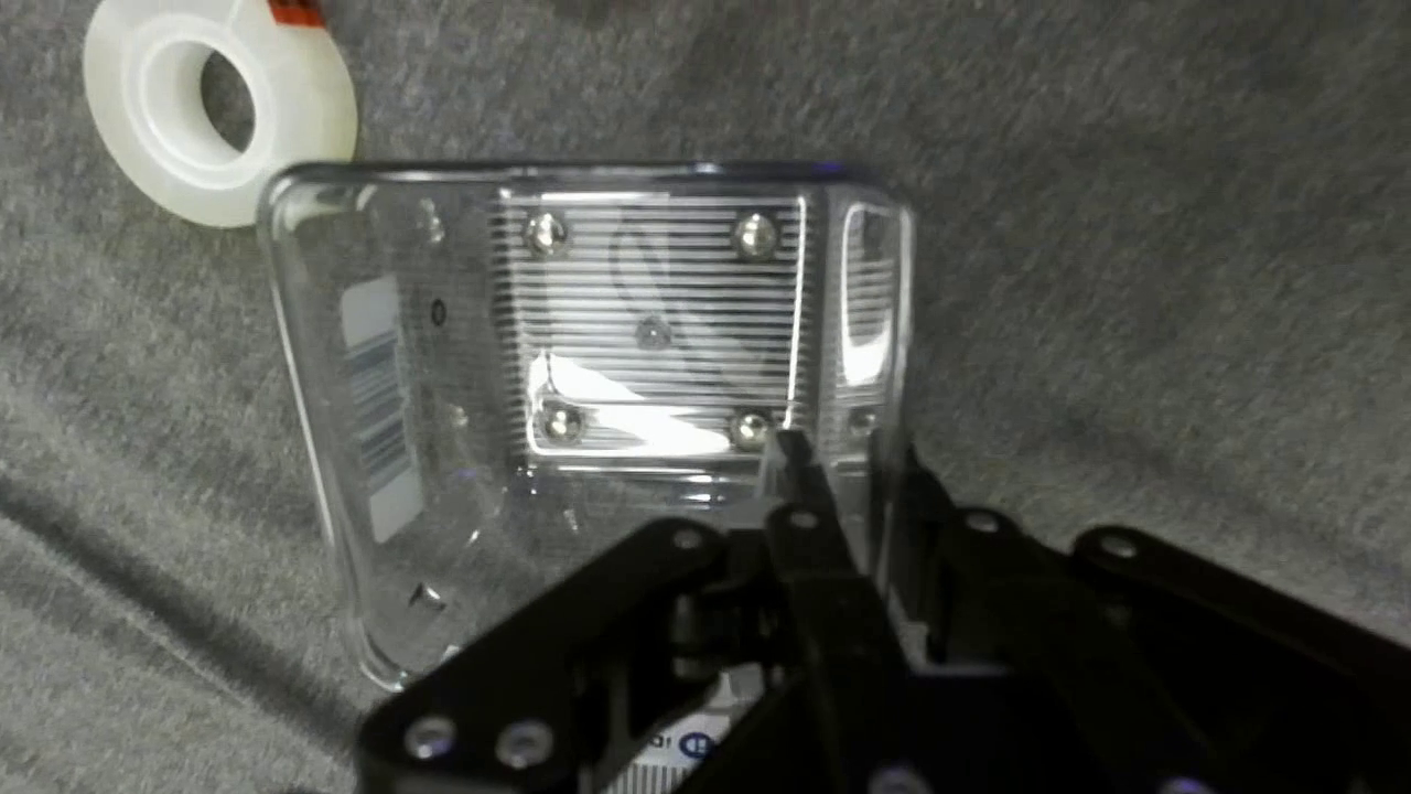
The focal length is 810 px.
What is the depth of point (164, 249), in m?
0.208
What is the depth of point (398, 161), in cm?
19.5
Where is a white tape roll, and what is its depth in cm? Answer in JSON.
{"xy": [304, 109], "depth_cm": 18.7}
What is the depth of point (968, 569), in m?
0.118
